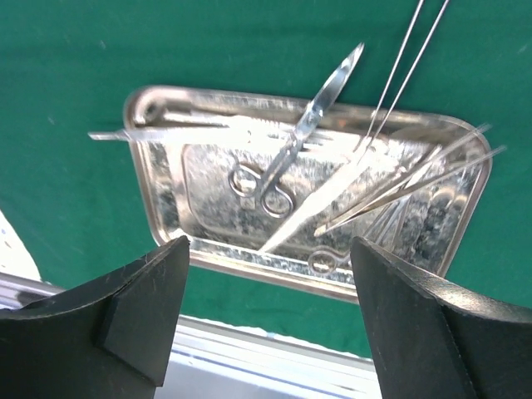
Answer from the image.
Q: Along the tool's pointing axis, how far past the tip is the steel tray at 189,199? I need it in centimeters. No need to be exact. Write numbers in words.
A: ten centimetres
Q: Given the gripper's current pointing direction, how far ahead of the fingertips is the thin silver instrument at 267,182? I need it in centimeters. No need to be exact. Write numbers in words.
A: nine centimetres
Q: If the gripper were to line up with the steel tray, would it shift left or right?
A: left
